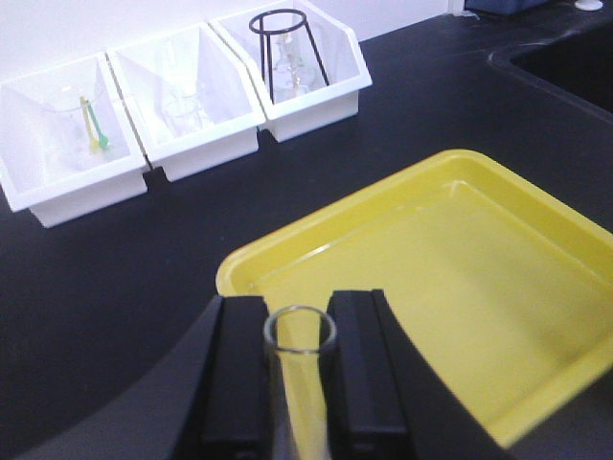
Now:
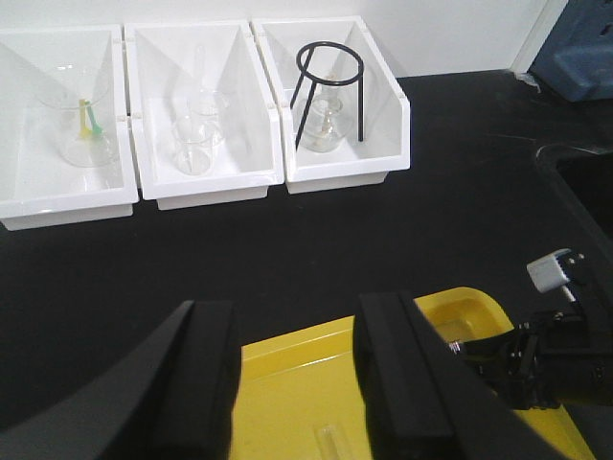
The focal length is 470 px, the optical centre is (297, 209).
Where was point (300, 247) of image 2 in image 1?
[297, 174]
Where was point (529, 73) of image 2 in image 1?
[465, 9]
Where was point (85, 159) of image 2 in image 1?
[98, 164]
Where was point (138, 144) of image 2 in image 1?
[134, 115]
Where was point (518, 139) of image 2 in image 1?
[470, 53]
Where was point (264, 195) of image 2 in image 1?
[256, 146]
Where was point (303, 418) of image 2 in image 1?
[332, 283]
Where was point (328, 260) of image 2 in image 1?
[324, 175]
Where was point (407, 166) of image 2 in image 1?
[370, 83]
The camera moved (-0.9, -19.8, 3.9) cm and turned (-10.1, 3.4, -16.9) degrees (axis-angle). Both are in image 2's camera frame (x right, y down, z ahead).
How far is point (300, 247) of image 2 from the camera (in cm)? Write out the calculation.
Same point in image 1: (297, 174)
Lens distortion: small
Without the rotation = (297, 174) rotated by (10.1, -3.4, 16.9) degrees = (292, 87)
Disparity in y = 87 - 247 = -160 px
Pixels from centre = 87 - 209 = -122 px
Depth = (focal length × move down - pixels from centre × move ahead) / disparity = (470 × (-19.8) - (-122) × 3.9) / (-160) = (-9306 - (-475.8)) / (-160) = -8830.2 / (-160) = 55.2 cm
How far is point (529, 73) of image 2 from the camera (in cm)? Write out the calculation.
Same point in image 1: (465, 9)
Lens distortion: small
Without the rotation = (465, 9) rotated by (10.1, -3.4, 16.9) degrees = (513, -31)
Disparity in y = -31 - 73 = -104 px
Pixels from centre = -31 - 209 = -240 px
Depth = (focal length × move down - pixels from centre × move ahead) / disparity = (470 × (-19.8) - (-240) × 3.9) / (-104) = (-9306 - (-936)) / (-104) = -8370 / (-104) = 80.5 cm
